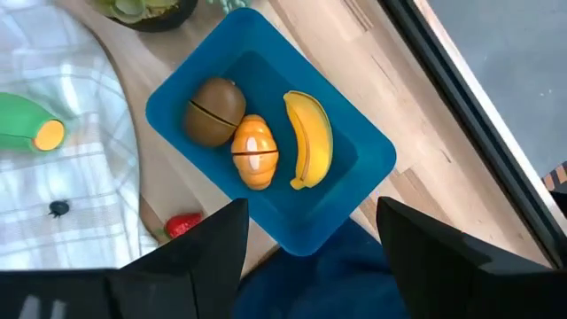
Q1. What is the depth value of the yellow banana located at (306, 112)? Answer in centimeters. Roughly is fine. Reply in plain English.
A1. That's 27 centimeters.

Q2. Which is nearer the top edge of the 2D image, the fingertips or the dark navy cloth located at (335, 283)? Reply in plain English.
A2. The fingertips are closer to the top edge than the dark navy cloth located at (335, 283).

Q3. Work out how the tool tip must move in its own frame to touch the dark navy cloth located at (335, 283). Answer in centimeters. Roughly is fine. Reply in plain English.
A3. Go 3 centimeters right, 15 centimeters down and 12 centimeters forward.

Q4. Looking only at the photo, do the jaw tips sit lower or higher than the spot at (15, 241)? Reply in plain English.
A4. The jaw tips are higher in the photo.

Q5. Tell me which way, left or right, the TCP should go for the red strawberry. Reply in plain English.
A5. Going by the photo, left.

